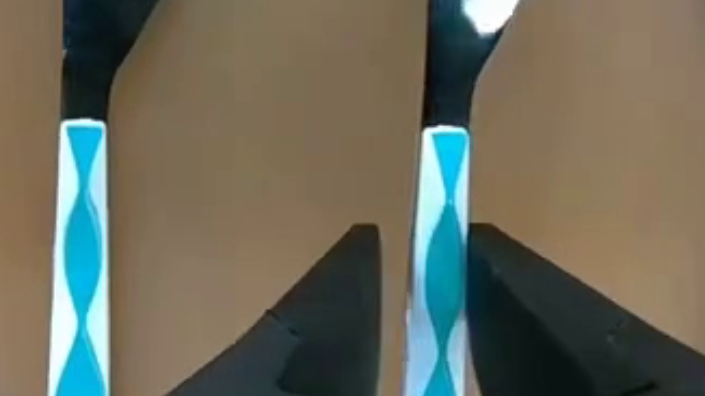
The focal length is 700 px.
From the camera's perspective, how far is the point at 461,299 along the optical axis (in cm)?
10.4

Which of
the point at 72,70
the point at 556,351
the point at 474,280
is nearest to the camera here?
the point at 556,351

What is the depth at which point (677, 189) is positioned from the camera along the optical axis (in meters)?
0.124

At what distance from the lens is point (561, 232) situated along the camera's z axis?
129 mm

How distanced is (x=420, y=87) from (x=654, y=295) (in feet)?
0.195

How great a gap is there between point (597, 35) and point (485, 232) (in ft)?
0.127

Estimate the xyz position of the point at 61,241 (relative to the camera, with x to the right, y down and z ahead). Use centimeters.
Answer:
(-5.3, 0.8, 13.2)

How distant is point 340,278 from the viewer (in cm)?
8.6

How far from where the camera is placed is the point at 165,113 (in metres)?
0.124

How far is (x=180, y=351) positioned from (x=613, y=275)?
3.31 inches

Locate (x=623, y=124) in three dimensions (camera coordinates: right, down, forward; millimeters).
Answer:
(47, -13, 120)

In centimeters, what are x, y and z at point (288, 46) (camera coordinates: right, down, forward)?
(-1.1, -2.6, 11.8)

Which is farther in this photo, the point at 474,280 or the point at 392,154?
the point at 392,154

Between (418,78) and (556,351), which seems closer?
(556,351)

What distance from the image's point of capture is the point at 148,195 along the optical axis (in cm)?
12.9

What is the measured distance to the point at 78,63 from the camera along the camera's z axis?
0.397 ft

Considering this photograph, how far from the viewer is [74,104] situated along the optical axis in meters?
0.124

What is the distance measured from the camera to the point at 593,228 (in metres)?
0.128

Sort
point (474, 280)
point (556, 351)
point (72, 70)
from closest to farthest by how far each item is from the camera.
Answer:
point (556, 351)
point (474, 280)
point (72, 70)

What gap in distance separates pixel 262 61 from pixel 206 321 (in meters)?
0.052

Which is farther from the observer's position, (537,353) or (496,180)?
(496,180)

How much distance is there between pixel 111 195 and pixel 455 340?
2.65 inches
